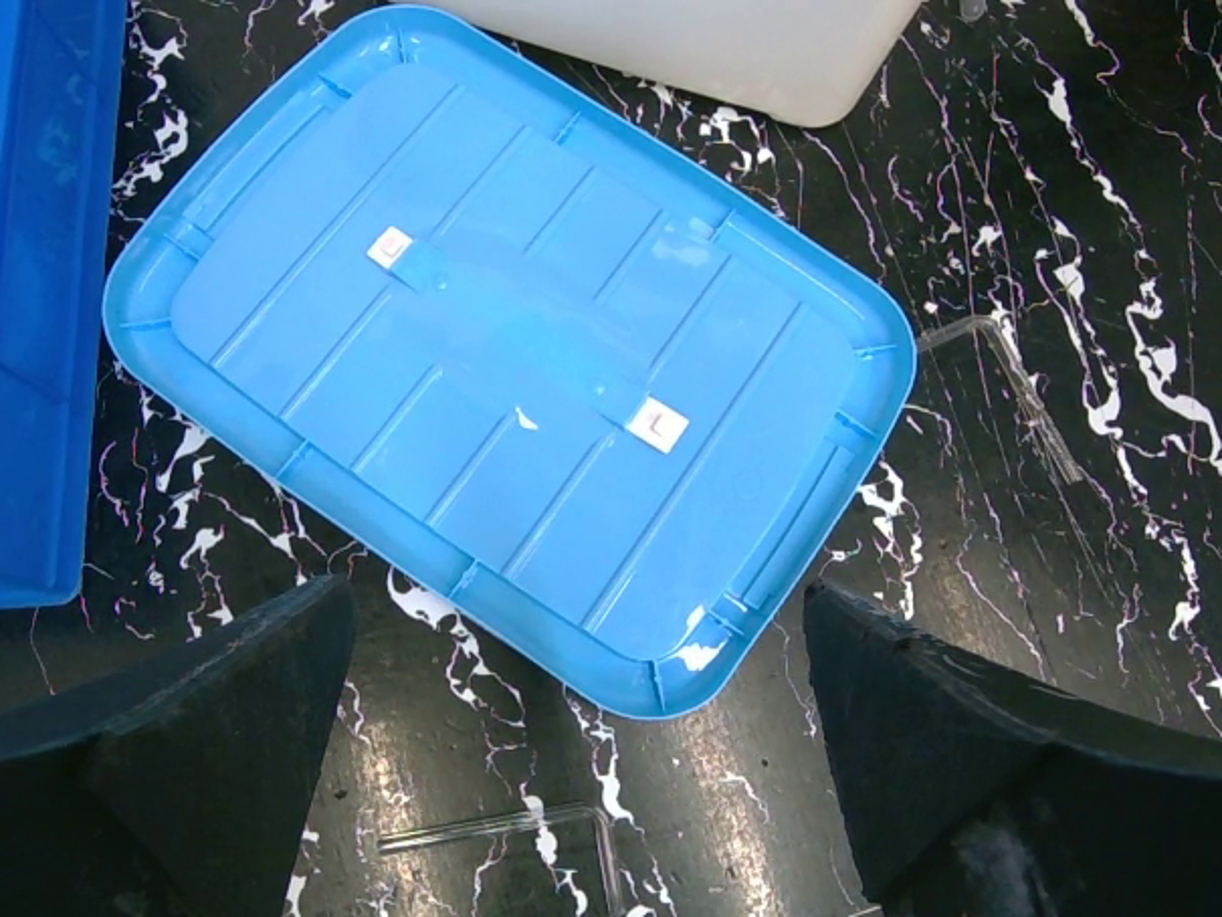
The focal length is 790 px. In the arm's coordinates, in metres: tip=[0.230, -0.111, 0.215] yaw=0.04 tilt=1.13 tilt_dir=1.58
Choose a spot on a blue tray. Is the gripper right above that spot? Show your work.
Blue tray: pixel (596, 398)
Spot straight below the gripper: (550, 653)
Gap right in the picture ~ 0.020 m
Gap up in the picture ~ 0.116 m
Picture right, in the arm's axes = (cos(yaw), sin(yaw)) = (cos(0.04), sin(0.04)) = (0.999, 0.040)
Picture up, in the arm's axes = (-sin(yaw), cos(yaw)) = (-0.040, 0.999)
Move = gap right * picture right + gap up * picture up = 0.020 * (0.999, 0.040) + 0.116 * (-0.040, 0.999) = (0.015, 0.117) m
New position = tip + move = (0.230, -0.111) + (0.015, 0.117) = (0.245, 0.006) m
Distance to move = sqrt(0.015**2 + 0.117**2) = 0.118 m
Lined up (within 0.02 m)? 0.118 >= 0.02, so no
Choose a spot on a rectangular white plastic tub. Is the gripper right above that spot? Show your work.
Rectangular white plastic tub: pixel (798, 61)
Spot straight below the gripper: (550, 653)
Gap right in the picture ~ 0.112 m
Gap up in the picture ~ 0.276 m
Picture right, in the arm's axes = (cos(yaw), sin(yaw)) = (cos(0.04), sin(0.04)) = (0.999, 0.040)
Picture up, in the arm's axes = (-sin(yaw), cos(yaw)) = (-0.040, 0.999)
Move = gap right * picture right + gap up * picture up = 0.112 * (0.999, 0.040) + 0.276 * (-0.040, 0.999) = (0.101, 0.280) m
New position = tip + move = (0.230, -0.111) + (0.101, 0.280) = (0.331, 0.169) m
Distance to move = sqrt(0.101**2 + 0.280**2) = 0.298 m
Lined up (within 0.02 m)? 0.298 >= 0.02, so no
